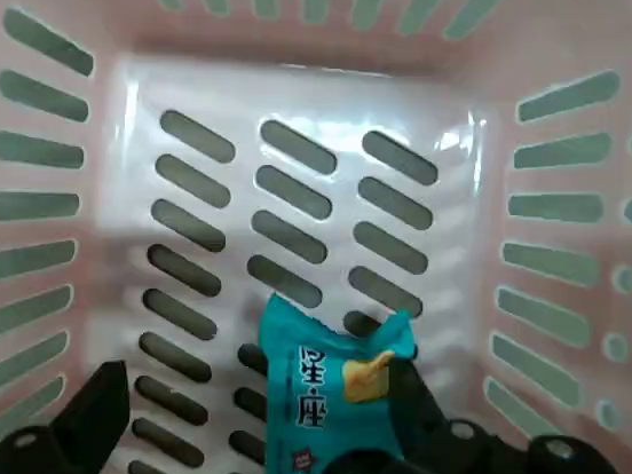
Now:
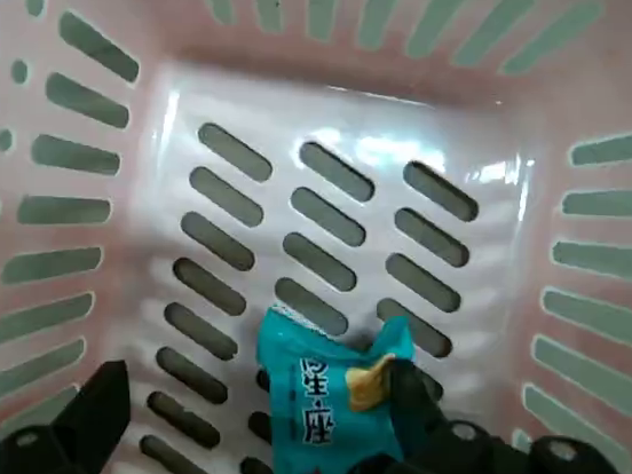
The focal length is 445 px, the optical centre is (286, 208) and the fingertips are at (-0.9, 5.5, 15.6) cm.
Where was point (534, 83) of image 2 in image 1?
[478, 45]
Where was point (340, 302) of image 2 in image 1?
[313, 274]
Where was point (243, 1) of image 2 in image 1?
out of view
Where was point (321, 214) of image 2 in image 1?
[286, 190]
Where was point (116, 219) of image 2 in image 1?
[86, 211]
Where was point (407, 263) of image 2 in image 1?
[374, 231]
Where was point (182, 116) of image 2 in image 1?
[143, 105]
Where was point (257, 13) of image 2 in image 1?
out of view
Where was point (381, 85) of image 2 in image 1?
[335, 59]
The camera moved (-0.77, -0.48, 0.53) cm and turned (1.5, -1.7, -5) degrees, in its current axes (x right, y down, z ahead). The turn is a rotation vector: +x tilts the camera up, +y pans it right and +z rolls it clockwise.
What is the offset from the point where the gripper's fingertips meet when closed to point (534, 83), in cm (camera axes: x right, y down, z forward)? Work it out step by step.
In image 1: (478, 45)
Lens distortion: small
Corrected for the turn = (478, 45) rotated by (-1.5, 1.7, 5) degrees = (505, 74)
Shift in x = 505 - 534 = -29 px
Pixels from centre = 505 - 286 = 219 px
Depth = (focal length · move right - pixels from centre · move ahead) / shift = (445 · (-0.77) - 219 · 0.53) / (-29) = (-342.65 - 116.07) / (-29) = -458.72 / (-29) = 15.8 cm
Right of the camera = (x - centre x) · depth / focal length = (534 - 286) · 15.8 / 445 = 8.8 cm
Down from the camera = (y - centre y) · depth / focal length = (83 - 208) · 15.8 / 445 = -4.4 cm
Offset = (right, down, depth) - fingertips = (8.8, -4.4, 15.8) - (-0.9, 5.5, 15.6) = (9.7, -9.9, 0.2) cm
Between the fingers? no
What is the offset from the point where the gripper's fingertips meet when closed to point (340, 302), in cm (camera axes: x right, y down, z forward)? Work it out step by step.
In image 1: (313, 274)
Lens distortion: small
Corrected for the turn = (313, 274) rotated by (-1.5, 1.7, 5) degrees = (320, 289)
Shift in x = 320 - 340 = -20 px
Pixels from centre = 320 - 286 = 34 px
Depth = (focal length · move right - pixels from centre · move ahead) / shift = (445 · (-0.77) - 34 · 0.53) / (-20) = (-342.65 - 18.02) / (-20) = -360.67 / (-20) = 18.0 cm
Right of the camera = (x - centre x) · depth / focal length = (340 - 286) · 18.0 / 445 = 2.2 cm
Down from the camera = (y - centre y) · depth / focal length = (302 - 208) · 18.0 / 445 = 3.8 cm
Offset = (right, down, depth) - fingertips = (2.2, 3.8, 18.0) - (-0.9, 5.5, 15.6) = (3.1, -1.7, 2.4) cm
Between the fingers? no
